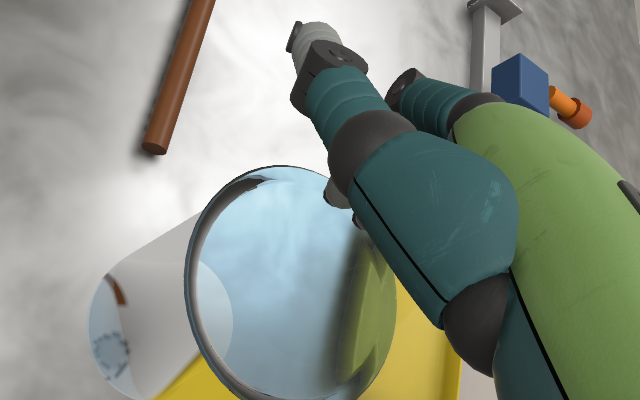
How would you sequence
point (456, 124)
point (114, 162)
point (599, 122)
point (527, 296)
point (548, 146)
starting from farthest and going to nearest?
point (599, 122) → point (114, 162) → point (456, 124) → point (548, 146) → point (527, 296)

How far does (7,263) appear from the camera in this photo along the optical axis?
0.287m

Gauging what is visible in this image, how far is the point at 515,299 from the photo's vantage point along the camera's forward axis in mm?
89

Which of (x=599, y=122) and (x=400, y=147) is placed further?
(x=599, y=122)

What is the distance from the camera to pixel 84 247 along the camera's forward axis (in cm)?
31.2

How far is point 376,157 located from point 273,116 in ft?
1.015

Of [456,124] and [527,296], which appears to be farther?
[456,124]

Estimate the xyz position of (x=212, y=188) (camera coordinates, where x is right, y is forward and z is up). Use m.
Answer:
(-0.071, 0.370, 0.008)

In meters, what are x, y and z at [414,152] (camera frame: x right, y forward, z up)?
(0.019, 0.112, 0.010)

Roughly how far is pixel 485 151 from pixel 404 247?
28 mm

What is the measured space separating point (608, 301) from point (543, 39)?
0.707 m

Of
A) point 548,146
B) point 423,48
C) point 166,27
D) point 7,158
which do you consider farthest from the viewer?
point 423,48

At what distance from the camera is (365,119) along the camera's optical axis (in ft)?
0.401

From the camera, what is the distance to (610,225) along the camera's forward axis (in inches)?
3.54

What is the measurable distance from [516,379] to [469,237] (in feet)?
0.082

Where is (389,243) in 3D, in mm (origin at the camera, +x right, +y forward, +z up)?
(14, 109, -9)

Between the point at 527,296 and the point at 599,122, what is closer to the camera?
the point at 527,296

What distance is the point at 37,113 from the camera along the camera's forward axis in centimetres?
31.7

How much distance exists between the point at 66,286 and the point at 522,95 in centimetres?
40.3

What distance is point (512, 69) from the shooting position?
1.709 ft

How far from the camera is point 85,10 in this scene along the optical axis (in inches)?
13.81

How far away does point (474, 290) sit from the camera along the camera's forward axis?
96 mm

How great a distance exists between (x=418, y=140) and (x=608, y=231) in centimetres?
4.1
